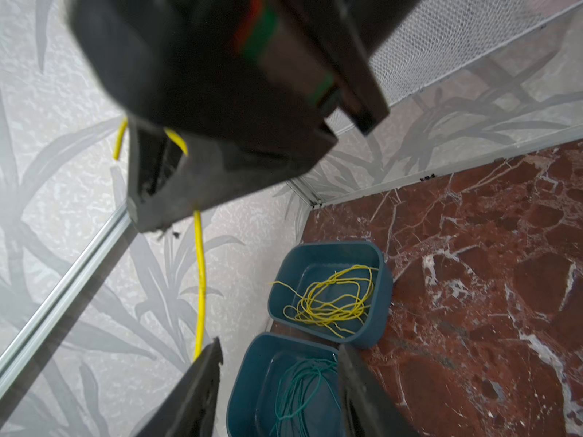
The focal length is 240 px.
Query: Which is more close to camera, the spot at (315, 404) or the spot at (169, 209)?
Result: The spot at (169, 209).
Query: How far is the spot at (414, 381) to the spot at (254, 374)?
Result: 0.287 m.
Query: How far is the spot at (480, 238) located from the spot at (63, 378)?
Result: 0.663 m.
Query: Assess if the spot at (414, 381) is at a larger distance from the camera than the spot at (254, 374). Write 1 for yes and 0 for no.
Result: 0
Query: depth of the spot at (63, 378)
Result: 0.358 m.
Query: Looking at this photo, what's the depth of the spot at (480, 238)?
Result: 0.383 m.
